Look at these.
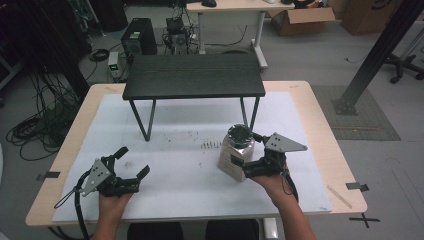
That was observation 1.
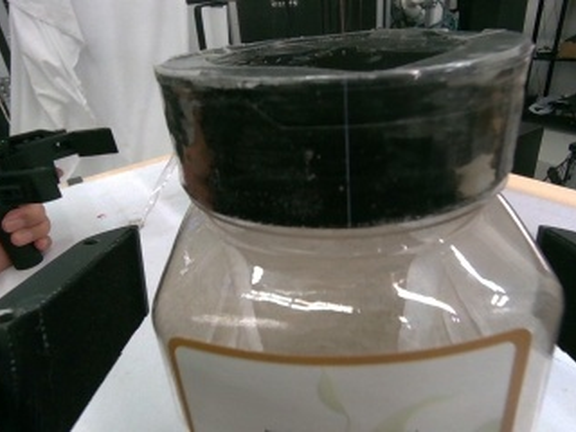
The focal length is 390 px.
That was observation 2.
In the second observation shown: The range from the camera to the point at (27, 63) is 1420 mm.
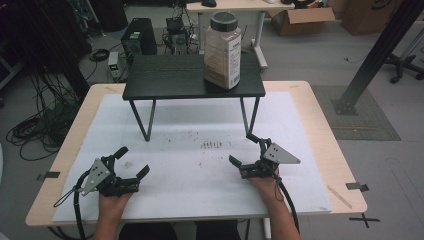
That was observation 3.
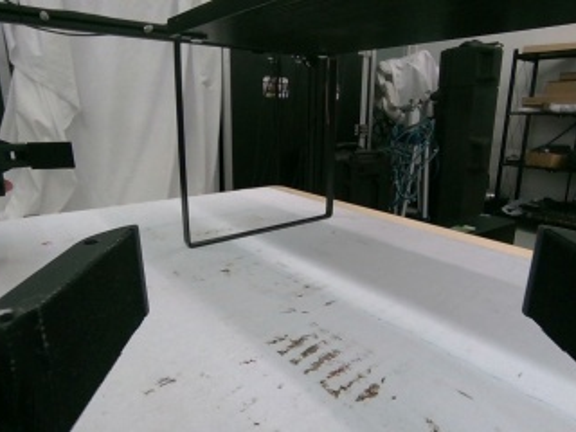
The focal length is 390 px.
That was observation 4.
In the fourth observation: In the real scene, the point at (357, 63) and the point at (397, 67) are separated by 347 mm, point to point.
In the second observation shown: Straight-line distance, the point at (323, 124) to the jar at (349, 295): 26 mm.
